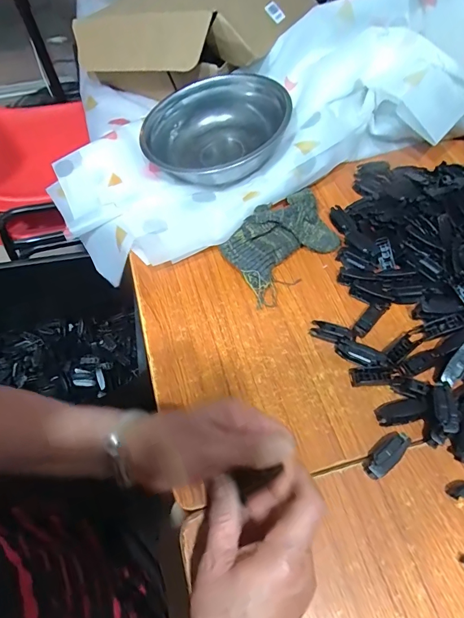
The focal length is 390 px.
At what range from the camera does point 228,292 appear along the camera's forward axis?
0.451 m

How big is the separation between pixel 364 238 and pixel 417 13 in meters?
0.352

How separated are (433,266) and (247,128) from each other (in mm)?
324

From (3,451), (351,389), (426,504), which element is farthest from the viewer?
(351,389)

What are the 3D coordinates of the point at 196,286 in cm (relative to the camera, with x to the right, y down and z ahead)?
(-4.2, -2.6, 45.8)

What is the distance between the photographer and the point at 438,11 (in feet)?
1.624

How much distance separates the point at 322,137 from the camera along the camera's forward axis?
0.500 m

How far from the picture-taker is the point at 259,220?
0.465m

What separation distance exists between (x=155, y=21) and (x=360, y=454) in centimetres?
64.2

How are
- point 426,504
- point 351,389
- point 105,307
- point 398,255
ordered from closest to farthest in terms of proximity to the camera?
point 426,504 < point 351,389 < point 398,255 < point 105,307

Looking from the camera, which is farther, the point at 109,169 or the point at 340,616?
the point at 109,169

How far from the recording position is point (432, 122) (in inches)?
20.45

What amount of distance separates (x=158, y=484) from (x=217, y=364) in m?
0.147

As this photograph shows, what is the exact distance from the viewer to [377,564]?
1.033 feet

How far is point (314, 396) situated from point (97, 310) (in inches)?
29.88

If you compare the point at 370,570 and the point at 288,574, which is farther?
the point at 370,570

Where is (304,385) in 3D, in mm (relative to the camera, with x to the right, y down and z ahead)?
(74, 79, 394)

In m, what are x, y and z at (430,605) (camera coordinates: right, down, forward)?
(0.156, 0.232, 0.301)

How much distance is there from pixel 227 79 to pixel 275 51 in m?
0.076

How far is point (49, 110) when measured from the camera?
91.1 centimetres

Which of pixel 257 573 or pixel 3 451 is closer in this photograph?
pixel 257 573

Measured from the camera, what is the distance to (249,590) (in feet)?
0.758

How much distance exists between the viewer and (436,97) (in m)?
0.510
